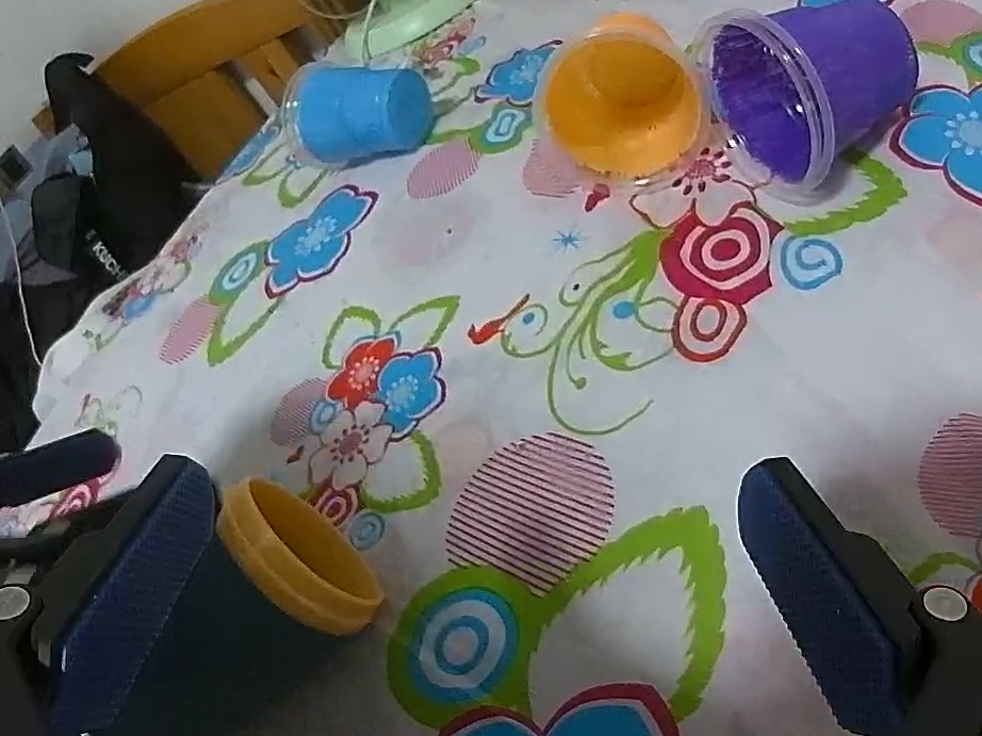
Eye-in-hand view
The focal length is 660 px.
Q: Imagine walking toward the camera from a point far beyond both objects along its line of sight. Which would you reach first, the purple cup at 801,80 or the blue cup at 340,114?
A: The blue cup
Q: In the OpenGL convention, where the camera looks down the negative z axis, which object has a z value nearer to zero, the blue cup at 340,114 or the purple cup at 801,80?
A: The purple cup
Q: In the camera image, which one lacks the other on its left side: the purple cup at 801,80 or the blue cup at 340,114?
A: The blue cup
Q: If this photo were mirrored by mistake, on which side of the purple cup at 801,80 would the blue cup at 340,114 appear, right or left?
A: Right
